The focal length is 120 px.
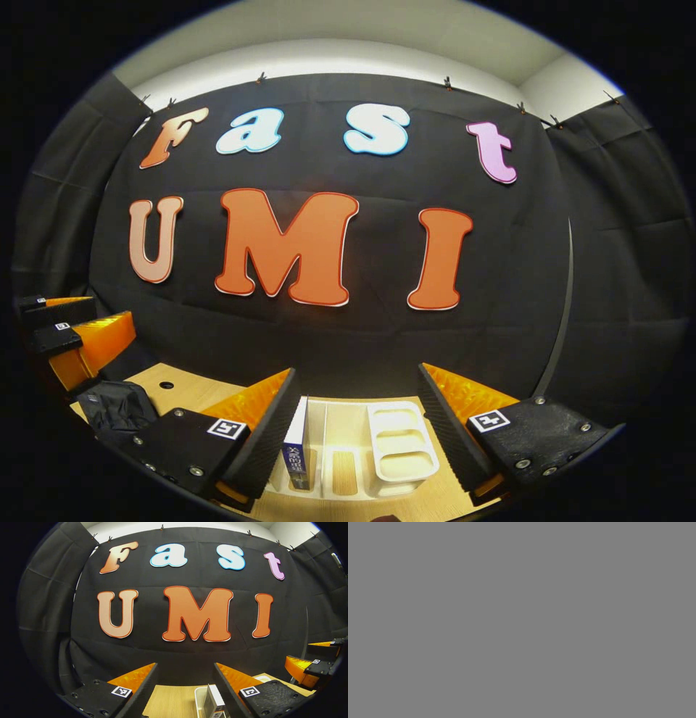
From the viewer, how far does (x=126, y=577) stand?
621 mm

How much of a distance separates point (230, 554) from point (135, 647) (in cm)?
90.8

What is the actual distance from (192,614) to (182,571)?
29.5 cm

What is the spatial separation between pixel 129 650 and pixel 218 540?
1045mm

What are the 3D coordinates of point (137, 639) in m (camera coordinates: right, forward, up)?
(-0.207, 0.623, -0.126)

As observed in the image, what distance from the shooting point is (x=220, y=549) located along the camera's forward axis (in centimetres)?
56.7

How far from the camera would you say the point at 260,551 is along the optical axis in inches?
21.52

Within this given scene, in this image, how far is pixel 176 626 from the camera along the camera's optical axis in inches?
23.37

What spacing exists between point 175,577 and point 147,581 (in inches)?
6.43

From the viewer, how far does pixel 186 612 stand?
0.586 metres

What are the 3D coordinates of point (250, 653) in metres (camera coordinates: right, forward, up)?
(0.485, 0.583, -0.257)

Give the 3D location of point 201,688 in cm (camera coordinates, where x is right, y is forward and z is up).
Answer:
(11.0, 39.3, -33.3)

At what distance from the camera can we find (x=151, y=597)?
607 millimetres

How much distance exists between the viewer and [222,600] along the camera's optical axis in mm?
570

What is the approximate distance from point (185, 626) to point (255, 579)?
574 mm

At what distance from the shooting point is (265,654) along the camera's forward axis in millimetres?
579

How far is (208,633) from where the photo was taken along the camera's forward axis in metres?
0.582

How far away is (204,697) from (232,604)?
0.564 meters
